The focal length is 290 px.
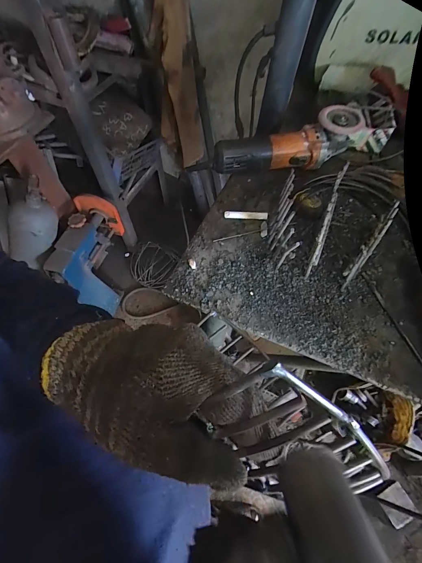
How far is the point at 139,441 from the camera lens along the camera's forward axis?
0.159 m

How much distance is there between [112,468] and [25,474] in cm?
6.3

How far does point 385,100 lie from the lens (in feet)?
2.059

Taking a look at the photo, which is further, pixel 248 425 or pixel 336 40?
pixel 336 40

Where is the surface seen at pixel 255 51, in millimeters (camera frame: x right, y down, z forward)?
(147, -760, 951)

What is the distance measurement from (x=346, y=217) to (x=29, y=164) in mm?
946

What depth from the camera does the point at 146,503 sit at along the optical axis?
8.76 inches

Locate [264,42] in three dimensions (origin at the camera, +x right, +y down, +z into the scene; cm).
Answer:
(16.7, -75.2, 90.2)

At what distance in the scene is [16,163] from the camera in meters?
0.881

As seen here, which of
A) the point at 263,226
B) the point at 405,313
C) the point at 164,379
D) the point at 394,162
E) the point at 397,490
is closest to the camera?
the point at 164,379

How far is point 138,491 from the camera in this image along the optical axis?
224mm

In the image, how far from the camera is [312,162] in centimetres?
56.7

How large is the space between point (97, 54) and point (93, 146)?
0.930ft

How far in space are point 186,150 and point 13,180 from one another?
26.82 inches

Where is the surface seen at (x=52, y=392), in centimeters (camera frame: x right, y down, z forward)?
(-10.6, 7.4, 19.2)

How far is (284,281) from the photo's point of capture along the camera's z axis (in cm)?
46.3

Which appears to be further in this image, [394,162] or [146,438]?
[394,162]

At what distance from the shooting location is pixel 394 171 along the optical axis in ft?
1.936

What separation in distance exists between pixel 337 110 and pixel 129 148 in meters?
0.982

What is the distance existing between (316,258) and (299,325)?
0.102 metres

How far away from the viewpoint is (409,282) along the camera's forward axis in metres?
0.461

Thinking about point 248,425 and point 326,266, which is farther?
point 326,266

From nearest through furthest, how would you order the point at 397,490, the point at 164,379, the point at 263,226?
1. the point at 164,379
2. the point at 263,226
3. the point at 397,490
